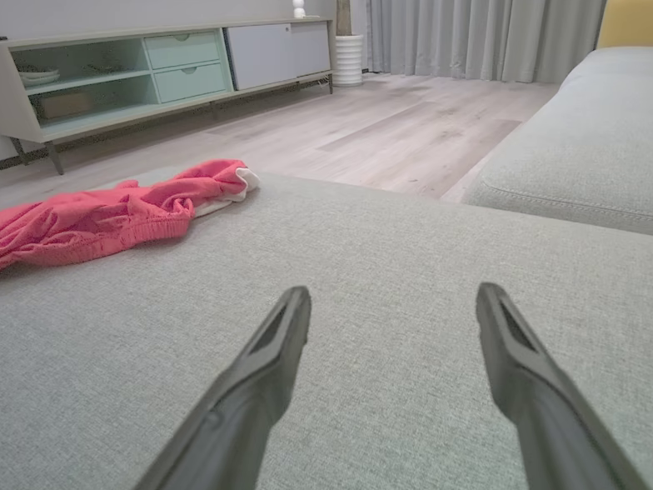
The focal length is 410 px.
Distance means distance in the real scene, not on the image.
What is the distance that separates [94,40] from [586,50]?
3.130m

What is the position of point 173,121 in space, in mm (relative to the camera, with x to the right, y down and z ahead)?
(-882, -720, 2585)

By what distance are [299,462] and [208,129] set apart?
7.787 feet

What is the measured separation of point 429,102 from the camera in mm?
2634

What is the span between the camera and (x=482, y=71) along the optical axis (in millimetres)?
3335

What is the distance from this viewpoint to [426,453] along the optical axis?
0.560 ft

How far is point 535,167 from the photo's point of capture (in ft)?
1.819

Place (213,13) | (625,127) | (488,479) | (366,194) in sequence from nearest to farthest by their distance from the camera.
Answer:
(488,479) → (366,194) → (625,127) → (213,13)

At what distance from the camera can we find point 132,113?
202.2 cm

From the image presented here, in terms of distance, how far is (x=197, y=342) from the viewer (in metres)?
0.258

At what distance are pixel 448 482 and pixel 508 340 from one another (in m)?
0.113

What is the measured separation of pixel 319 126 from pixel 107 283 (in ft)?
6.745

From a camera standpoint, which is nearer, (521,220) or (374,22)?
(521,220)

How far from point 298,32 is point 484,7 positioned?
1.569 metres

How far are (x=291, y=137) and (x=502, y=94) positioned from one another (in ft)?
5.349

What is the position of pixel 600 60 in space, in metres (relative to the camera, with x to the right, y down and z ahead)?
(1.106, -0.757, 1.547)

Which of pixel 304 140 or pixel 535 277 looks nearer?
pixel 535 277

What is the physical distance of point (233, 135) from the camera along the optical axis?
2230 millimetres

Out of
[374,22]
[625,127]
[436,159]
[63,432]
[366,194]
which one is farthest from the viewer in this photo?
[374,22]

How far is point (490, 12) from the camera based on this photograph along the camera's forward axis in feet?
10.251

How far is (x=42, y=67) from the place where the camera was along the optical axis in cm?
187.5

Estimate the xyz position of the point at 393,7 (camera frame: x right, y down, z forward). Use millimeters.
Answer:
(580, -2051, 3571)

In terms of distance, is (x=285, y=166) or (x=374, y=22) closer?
(x=285, y=166)
